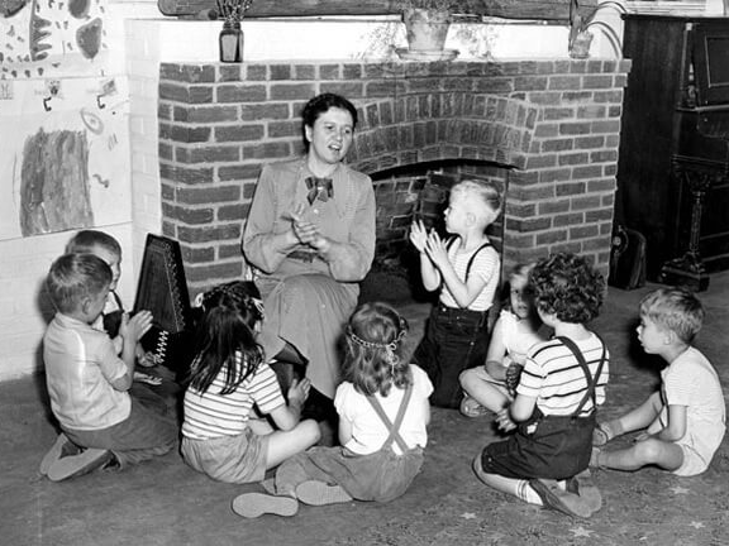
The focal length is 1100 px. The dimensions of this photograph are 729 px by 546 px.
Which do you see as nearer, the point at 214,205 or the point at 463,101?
the point at 214,205

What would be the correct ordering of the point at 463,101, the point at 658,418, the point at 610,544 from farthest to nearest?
1. the point at 463,101
2. the point at 658,418
3. the point at 610,544

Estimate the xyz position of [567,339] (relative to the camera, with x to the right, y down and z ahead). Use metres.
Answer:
(0.71, 0.23, 3.84)

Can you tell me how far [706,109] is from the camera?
6.79 m

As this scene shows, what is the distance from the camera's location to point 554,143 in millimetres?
6220

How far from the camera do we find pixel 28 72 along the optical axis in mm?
4743

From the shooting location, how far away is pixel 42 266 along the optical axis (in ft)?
16.4

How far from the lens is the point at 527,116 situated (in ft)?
19.9

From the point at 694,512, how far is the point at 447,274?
140cm

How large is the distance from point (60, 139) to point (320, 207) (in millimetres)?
1221

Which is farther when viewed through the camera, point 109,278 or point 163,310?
point 163,310

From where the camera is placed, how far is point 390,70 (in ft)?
17.7

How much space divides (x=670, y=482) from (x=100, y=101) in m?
2.97

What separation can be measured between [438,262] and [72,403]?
160 cm

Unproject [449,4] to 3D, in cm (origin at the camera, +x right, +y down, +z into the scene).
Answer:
(43, -136, 556)

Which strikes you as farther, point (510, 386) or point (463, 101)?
point (463, 101)

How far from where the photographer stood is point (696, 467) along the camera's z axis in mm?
4180

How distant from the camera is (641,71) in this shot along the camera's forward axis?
696 cm

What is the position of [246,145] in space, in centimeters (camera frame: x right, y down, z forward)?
(-54, -58, 497)

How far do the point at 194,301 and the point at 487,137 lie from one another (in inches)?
79.1

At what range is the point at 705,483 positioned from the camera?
4.14 metres

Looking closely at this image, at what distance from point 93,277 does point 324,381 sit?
3.61ft

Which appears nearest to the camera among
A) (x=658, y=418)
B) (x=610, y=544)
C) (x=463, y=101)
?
(x=610, y=544)
